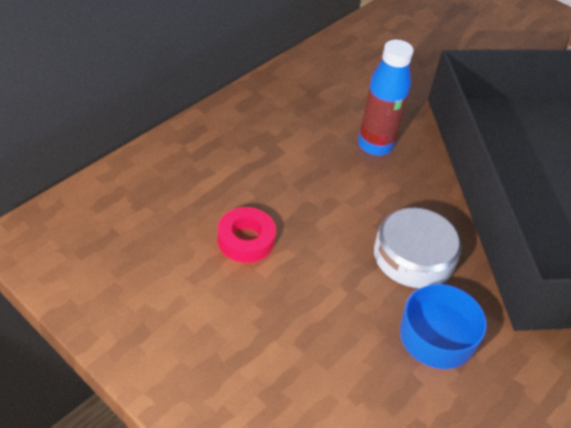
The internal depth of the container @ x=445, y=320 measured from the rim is 0.03 m.
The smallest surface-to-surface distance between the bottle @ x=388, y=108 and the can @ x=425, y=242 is 0.11 m.
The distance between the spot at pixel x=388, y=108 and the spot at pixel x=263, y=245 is 0.22 m.
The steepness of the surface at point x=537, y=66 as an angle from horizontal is 90 degrees.
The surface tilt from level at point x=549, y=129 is 0 degrees.
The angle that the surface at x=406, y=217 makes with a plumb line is 90 degrees.
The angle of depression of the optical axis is 48 degrees.
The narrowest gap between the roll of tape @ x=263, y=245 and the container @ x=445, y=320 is 0.15 m.
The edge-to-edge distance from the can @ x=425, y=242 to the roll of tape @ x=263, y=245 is 0.10 m.
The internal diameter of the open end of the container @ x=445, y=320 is 0.07 m.
